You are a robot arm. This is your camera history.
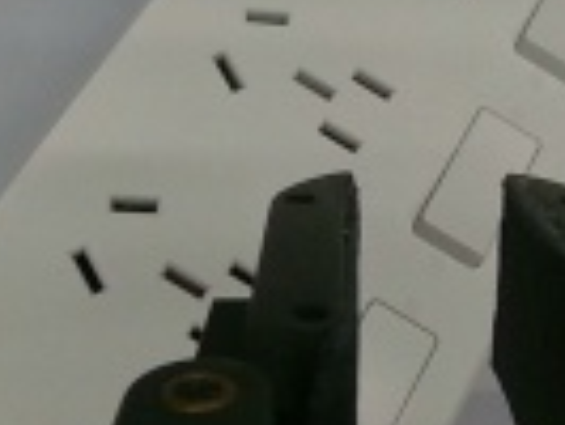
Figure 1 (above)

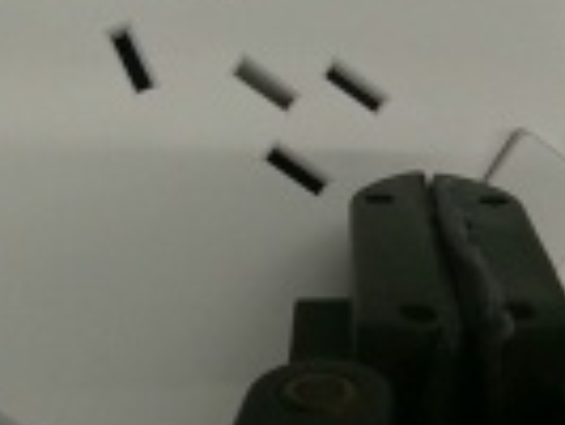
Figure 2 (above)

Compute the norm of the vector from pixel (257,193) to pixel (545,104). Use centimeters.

3.8 centimeters.

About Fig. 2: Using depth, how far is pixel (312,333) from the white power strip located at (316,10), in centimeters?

4.5 centimeters.

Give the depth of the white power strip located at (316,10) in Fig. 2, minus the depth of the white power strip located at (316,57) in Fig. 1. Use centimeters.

-5.7 centimeters.

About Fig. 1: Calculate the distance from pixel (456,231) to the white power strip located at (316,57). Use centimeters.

4.1 centimeters.

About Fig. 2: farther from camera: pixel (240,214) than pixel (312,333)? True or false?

True.

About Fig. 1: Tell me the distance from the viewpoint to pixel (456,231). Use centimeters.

16.0 centimeters.

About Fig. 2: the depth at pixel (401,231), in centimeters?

8.8 centimeters.

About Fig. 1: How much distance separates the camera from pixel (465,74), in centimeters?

17.3 centimeters.

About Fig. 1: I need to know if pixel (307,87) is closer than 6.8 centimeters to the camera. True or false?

False.

